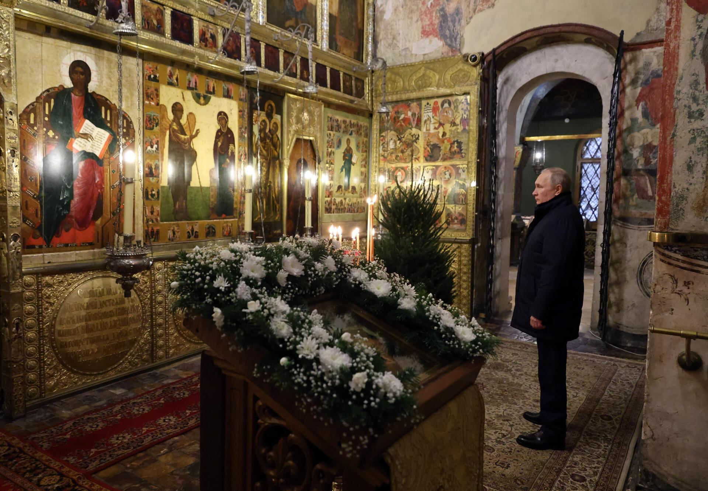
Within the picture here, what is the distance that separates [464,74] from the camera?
779cm

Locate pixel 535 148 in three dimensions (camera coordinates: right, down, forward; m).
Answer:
(5.84, -3.10, 16.23)

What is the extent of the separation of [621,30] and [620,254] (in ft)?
9.54

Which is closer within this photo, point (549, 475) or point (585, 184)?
point (549, 475)

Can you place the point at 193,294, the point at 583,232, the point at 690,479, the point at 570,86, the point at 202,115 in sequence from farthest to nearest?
the point at 570,86 → the point at 202,115 → the point at 583,232 → the point at 690,479 → the point at 193,294

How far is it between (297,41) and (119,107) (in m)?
3.06

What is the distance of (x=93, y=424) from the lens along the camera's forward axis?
407 cm

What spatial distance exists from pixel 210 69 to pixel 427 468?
205 inches

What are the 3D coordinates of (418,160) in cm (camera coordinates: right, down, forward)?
(106, -140, 832)

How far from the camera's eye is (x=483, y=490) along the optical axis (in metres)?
3.04

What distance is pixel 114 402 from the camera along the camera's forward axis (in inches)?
178

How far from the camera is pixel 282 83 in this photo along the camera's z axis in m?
6.75

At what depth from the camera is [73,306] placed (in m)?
4.64

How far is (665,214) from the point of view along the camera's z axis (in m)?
2.95

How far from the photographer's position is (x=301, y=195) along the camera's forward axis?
7391mm

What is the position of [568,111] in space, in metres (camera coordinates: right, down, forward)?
(6.21, -3.89, 14.67)

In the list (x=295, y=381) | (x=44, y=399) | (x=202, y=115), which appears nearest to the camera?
(x=295, y=381)

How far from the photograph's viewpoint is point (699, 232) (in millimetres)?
2785

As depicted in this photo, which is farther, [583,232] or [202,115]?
[202,115]

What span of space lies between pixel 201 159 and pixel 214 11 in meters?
1.70

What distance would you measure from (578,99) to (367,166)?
8424mm

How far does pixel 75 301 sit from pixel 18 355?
62cm

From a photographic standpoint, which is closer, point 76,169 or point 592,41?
point 76,169
